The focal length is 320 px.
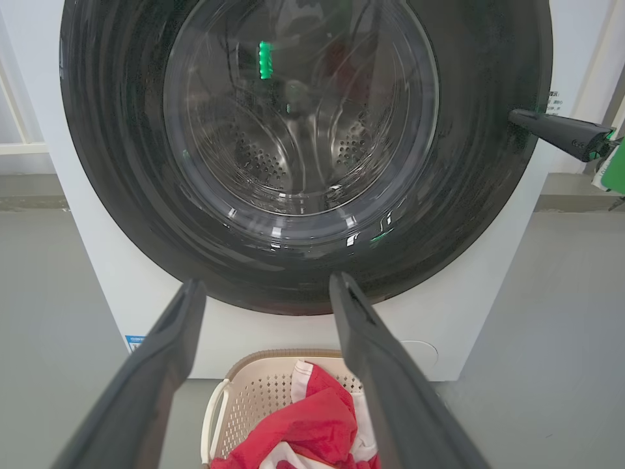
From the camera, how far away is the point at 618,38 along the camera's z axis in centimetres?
102.9

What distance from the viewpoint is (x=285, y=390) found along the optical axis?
469mm

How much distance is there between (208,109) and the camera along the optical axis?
0.33 meters

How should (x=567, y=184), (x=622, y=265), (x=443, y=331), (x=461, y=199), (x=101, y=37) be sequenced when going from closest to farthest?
1. (x=101, y=37)
2. (x=461, y=199)
3. (x=443, y=331)
4. (x=622, y=265)
5. (x=567, y=184)

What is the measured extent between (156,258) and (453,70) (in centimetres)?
36.1

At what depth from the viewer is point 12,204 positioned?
1005 mm

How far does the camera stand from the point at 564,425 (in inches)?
20.69

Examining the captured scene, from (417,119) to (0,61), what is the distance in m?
1.22

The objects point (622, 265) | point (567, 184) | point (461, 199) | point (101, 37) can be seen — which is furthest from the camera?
point (567, 184)

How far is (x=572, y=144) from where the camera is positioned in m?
0.24

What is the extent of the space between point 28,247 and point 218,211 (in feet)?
2.91

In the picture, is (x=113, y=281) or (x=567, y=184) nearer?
(x=113, y=281)

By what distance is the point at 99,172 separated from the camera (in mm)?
295

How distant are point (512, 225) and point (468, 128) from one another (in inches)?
6.13

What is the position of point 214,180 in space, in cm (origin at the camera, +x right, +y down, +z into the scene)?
(-11.8, -6.5, 37.1)

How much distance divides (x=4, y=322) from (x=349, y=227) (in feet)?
2.58

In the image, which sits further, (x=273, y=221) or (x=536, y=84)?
(x=273, y=221)

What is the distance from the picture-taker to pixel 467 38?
0.879 ft

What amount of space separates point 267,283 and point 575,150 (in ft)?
1.02

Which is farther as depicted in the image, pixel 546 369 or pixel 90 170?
pixel 546 369

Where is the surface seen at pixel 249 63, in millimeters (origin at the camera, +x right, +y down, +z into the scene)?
(-63, -171, 306)

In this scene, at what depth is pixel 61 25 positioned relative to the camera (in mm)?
233

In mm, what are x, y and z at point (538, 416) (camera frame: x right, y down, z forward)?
(361, 292, 535)
